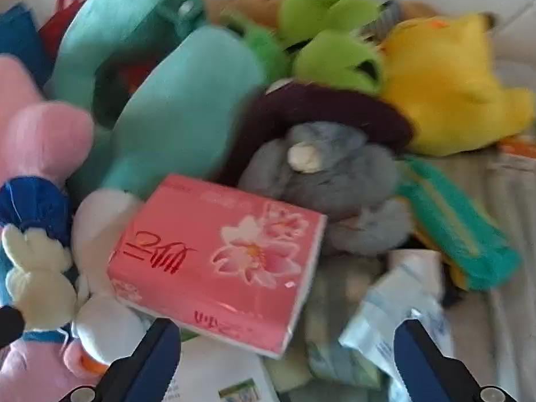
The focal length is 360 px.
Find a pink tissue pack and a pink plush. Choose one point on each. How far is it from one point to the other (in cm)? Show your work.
Pink tissue pack: at (209, 257), depth ≈ 19.5 cm
Pink plush: at (23, 132), depth ≈ 20.0 cm
Difference across the image ≈ 17.2 cm
Depth difference = 20.0 - 19.5 = 0.5 cm
Distance = √(difference across the image² + depth difference²) = √(17.2² + 0.5²) = 17.2 cm
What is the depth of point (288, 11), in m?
0.37
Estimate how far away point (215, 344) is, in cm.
22.0
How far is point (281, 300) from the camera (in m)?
0.18
